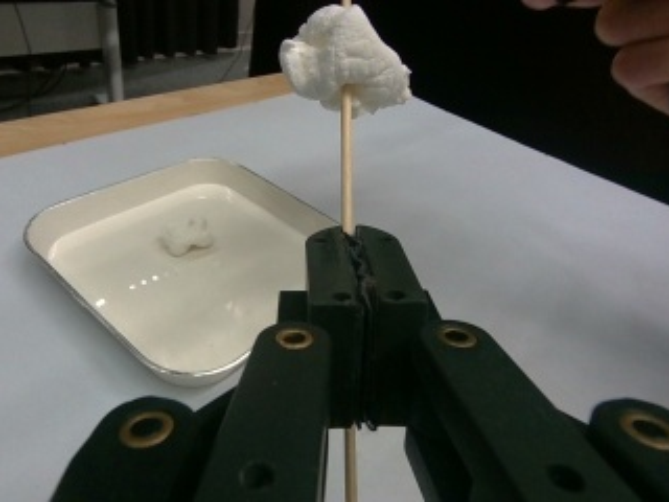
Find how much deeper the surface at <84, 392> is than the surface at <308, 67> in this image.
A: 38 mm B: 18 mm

A

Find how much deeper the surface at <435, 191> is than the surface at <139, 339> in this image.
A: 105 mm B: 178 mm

B

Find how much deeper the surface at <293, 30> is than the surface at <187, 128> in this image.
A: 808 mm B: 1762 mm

A

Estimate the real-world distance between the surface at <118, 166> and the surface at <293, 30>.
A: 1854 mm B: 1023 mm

B

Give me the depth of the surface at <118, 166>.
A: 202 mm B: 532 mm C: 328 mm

C

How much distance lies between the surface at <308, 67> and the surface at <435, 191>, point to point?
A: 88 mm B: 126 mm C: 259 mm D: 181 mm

C

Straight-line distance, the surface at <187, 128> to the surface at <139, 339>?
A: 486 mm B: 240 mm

B

